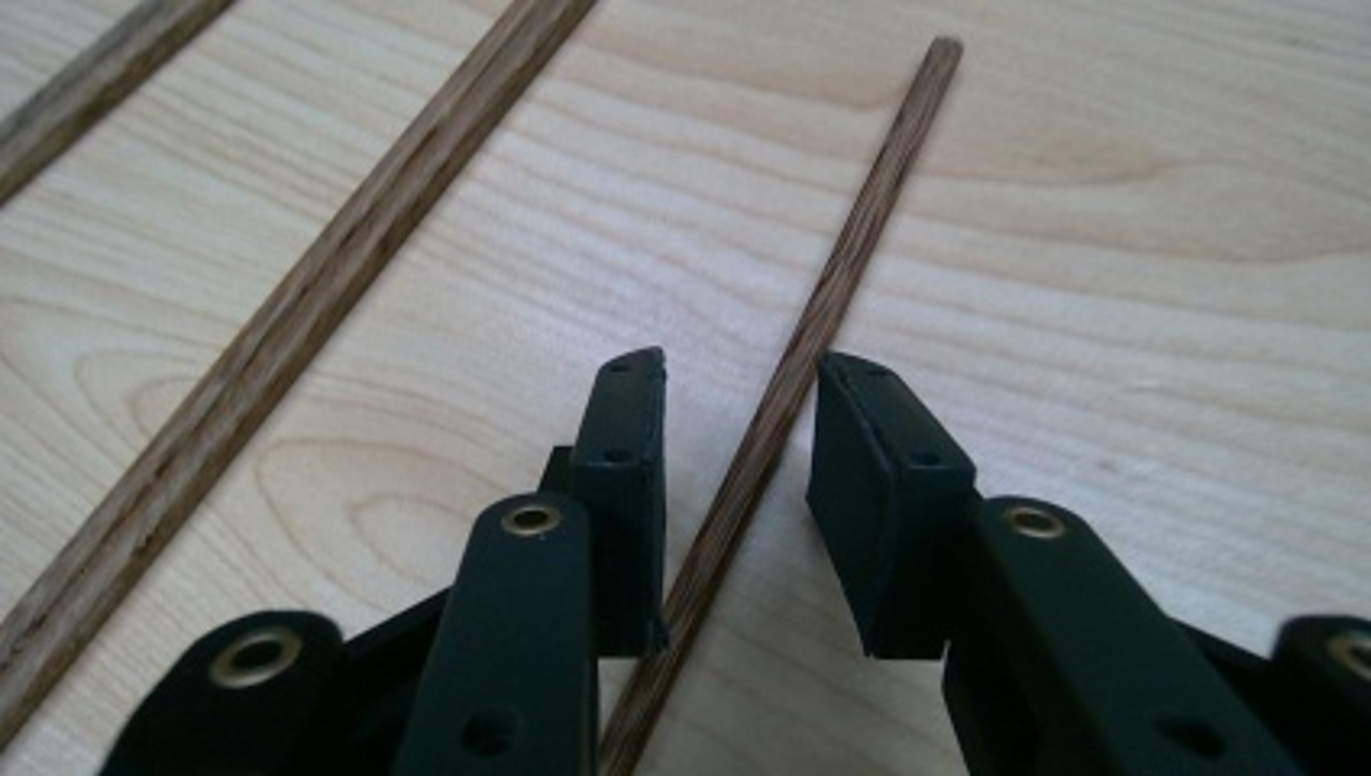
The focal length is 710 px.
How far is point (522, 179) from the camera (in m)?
0.145
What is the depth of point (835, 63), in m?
0.155
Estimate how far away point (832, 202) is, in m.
0.138
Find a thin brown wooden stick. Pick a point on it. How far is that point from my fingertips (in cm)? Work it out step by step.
Where the fingertips would meet: pixel (739, 428), depth ≈ 11.2 cm
Thin brown wooden stick: pixel (72, 596), depth ≈ 11.1 cm
Ahead = object depth - fingertip depth = 11.1 - 11.2 = -0.1 cm
Right of the fingertips ≈ -10.6 cm
Down from the fingertips ≈ 2.7 cm
Distance = sqrt(ahead^2 + right^2 + down^2) = sqrt((-0.1)^2 + (-10.6)^2 + 2.7^2) = 10.9 cm
